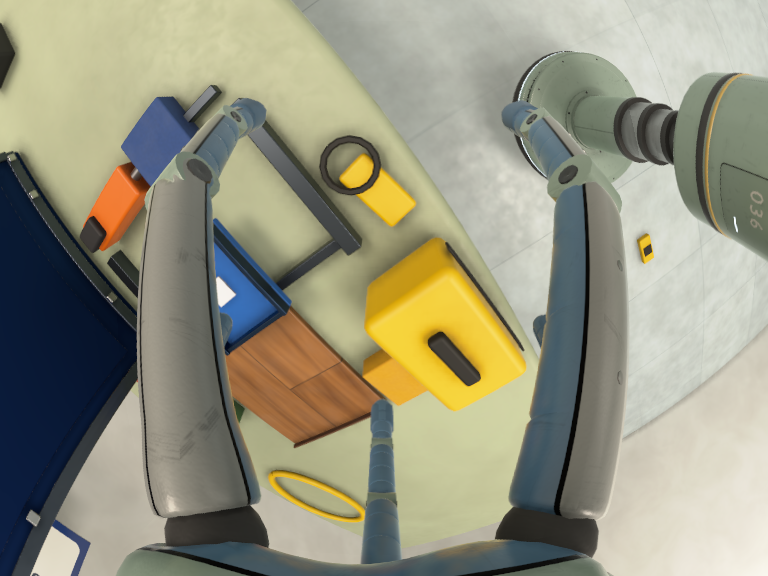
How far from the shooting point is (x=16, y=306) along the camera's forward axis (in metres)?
0.30

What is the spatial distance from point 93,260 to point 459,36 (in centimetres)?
120.4

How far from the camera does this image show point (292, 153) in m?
0.42

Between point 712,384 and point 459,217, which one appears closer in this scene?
point 459,217

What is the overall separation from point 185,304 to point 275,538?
227.7 cm

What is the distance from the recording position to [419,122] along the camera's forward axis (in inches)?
41.55

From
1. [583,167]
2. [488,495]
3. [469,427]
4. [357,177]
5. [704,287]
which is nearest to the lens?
[583,167]

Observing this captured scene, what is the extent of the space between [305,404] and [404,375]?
223 millimetres

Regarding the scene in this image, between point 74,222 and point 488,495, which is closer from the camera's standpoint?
point 74,222

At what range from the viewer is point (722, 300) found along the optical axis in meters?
1.41

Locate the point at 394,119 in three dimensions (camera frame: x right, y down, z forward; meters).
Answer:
(0.035, -0.568, 1.051)

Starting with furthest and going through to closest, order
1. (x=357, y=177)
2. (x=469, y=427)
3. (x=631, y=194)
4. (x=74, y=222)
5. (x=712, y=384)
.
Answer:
(x=712, y=384), (x=631, y=194), (x=469, y=427), (x=74, y=222), (x=357, y=177)

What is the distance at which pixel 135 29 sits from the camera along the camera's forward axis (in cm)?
30.5

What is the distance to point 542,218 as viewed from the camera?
1216mm

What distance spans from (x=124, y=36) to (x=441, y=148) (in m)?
0.99

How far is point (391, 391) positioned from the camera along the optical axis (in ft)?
1.87

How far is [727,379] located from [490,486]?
251.1 centimetres

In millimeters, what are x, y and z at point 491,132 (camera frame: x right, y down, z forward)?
(376, -543, 1064)

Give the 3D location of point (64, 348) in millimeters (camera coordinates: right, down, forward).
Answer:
(-507, 96, 365)

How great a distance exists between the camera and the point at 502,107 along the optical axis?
101.8 cm

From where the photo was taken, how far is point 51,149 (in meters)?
0.38

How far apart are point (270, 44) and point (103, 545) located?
6.030 ft

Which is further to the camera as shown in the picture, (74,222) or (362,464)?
(362,464)
